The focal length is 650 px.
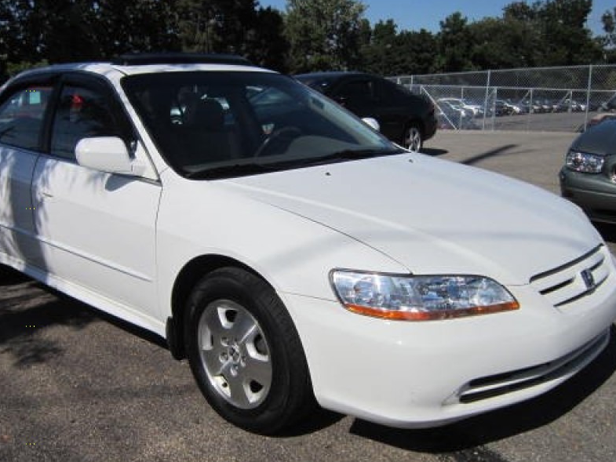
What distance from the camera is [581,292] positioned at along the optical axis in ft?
8.85

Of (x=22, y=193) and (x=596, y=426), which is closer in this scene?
(x=596, y=426)

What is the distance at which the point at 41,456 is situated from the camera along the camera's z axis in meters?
2.64

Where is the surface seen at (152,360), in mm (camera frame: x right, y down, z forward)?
(-844, 703, 3502)

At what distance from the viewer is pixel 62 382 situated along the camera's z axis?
328 cm

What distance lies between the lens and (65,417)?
2.94 meters

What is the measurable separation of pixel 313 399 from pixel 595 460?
43.8 inches

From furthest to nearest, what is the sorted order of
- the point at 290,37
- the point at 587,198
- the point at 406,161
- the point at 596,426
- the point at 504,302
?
the point at 290,37
the point at 587,198
the point at 406,161
the point at 596,426
the point at 504,302

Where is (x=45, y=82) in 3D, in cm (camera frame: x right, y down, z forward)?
(-166, -94, 406)

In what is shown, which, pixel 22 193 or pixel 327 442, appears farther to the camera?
pixel 22 193

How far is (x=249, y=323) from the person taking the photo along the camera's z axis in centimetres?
268

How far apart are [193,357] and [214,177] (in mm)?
833

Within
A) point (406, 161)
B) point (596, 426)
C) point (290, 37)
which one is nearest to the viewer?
point (596, 426)

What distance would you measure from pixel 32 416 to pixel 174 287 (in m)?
0.90

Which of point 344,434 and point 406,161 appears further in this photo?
point 406,161

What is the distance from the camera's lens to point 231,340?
2763 millimetres

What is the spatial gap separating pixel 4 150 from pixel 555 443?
144 inches

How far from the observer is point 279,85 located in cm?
413

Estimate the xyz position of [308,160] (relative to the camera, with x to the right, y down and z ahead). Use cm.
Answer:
(0, -37, 344)

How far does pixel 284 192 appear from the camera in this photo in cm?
287

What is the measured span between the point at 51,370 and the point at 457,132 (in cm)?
1867

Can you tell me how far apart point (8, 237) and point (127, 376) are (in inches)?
59.7

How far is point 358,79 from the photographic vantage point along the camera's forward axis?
1128 centimetres
